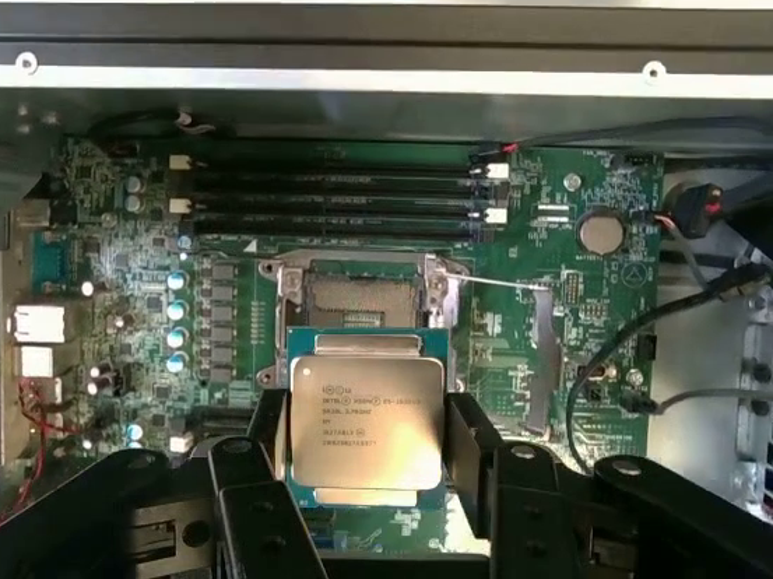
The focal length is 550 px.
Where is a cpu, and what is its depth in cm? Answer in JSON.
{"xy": [365, 424], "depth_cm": 14.0}
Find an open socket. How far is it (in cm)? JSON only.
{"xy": [359, 294], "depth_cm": 26.9}
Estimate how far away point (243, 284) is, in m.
0.279
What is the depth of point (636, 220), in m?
0.264
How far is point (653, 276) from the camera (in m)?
0.269
